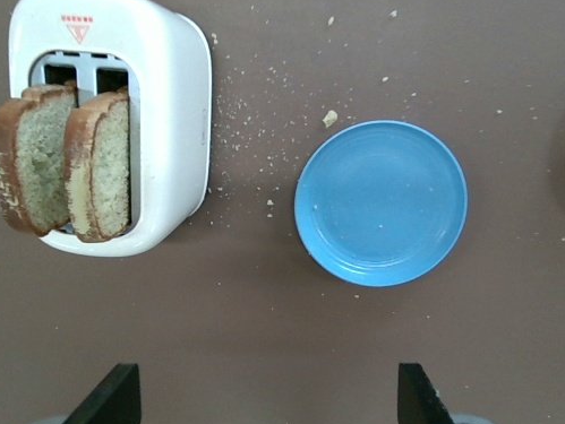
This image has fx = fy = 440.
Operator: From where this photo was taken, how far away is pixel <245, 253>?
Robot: I'd estimate 21.6 inches.
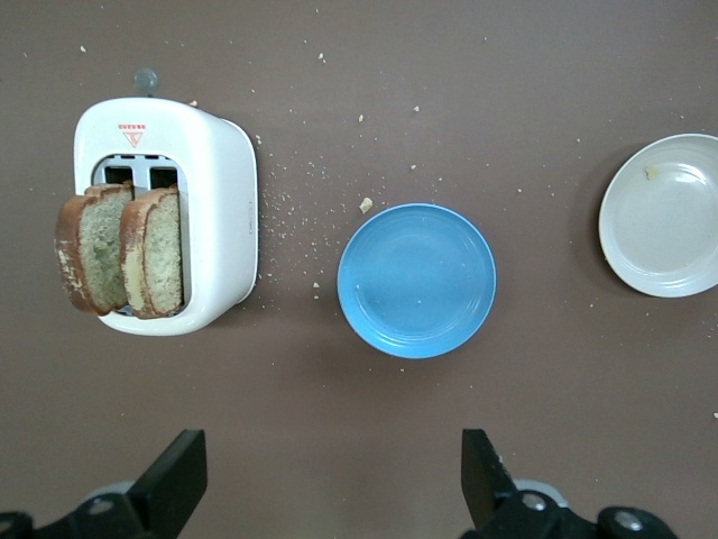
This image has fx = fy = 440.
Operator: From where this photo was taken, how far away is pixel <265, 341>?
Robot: I'd estimate 23.0 inches.
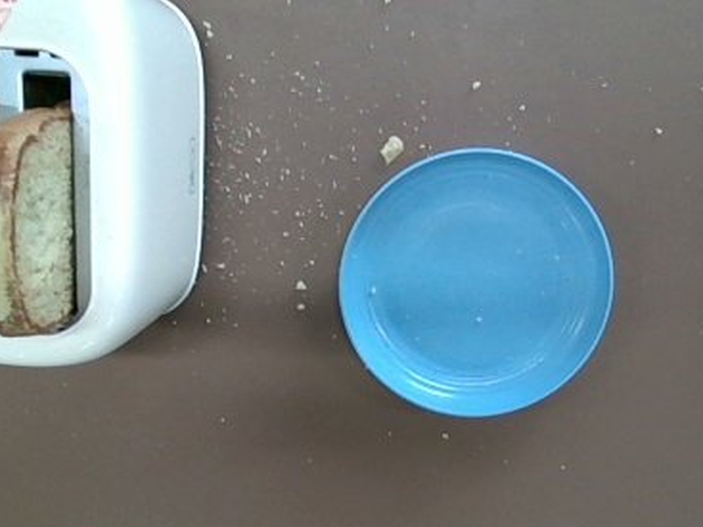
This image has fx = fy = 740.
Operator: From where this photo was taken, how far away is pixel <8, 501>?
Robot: I'd estimate 23.7 inches.
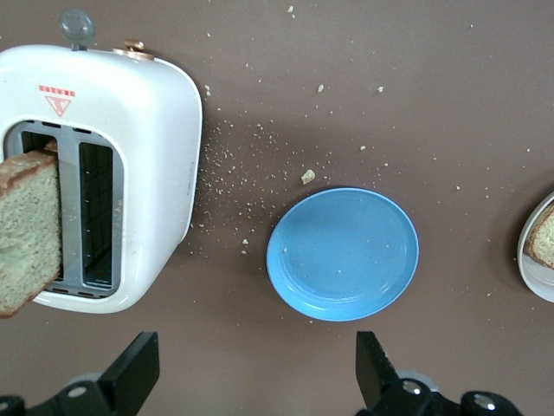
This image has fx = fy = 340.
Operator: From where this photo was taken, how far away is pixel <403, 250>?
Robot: I'd estimate 17.5 inches.
